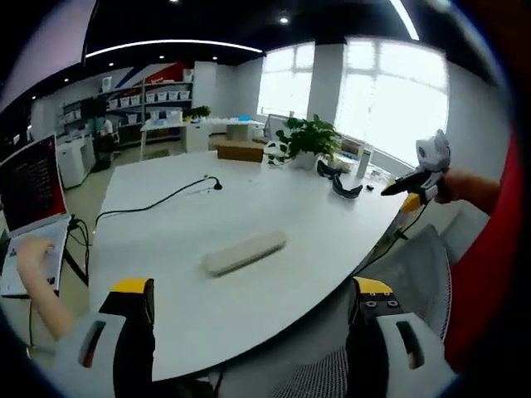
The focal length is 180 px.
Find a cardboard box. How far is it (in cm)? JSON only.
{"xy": [247, 151], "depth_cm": 109.5}
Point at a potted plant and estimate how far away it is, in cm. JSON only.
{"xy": [312, 138], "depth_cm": 103.3}
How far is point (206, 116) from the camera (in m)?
3.305
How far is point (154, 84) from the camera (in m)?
4.053
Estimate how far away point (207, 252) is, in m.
0.443
